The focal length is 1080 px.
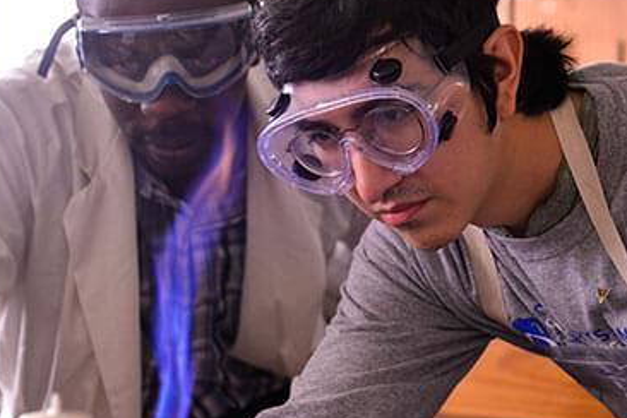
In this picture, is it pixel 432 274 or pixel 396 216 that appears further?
pixel 432 274

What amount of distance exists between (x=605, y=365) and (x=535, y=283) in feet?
0.50

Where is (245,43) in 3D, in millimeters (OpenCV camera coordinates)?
(-98, -239, 1557)

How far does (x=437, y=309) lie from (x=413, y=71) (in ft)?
1.39

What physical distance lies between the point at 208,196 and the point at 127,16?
0.36 m

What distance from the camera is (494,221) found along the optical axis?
1241 millimetres

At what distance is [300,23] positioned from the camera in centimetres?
110

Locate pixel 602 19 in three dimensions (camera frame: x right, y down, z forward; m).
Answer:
(2.71, -1.78, 9.98)

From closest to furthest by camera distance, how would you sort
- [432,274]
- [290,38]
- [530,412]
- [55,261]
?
1. [290,38]
2. [432,274]
3. [55,261]
4. [530,412]

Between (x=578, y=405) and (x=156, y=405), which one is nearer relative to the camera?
(x=156, y=405)

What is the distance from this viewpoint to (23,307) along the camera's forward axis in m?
1.71

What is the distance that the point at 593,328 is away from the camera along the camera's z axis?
125 centimetres

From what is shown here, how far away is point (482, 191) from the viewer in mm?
1181

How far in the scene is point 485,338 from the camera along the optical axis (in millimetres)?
1475

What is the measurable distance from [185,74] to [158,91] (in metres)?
0.05

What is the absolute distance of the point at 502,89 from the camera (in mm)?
1175

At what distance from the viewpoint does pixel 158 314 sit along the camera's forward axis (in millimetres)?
1719

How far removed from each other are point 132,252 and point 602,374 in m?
0.75

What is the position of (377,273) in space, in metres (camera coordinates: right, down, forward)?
(0.08, 0.08, 1.42)

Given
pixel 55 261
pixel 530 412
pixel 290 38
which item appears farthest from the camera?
pixel 530 412

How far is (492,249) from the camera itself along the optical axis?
132 cm

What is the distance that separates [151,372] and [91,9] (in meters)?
0.58
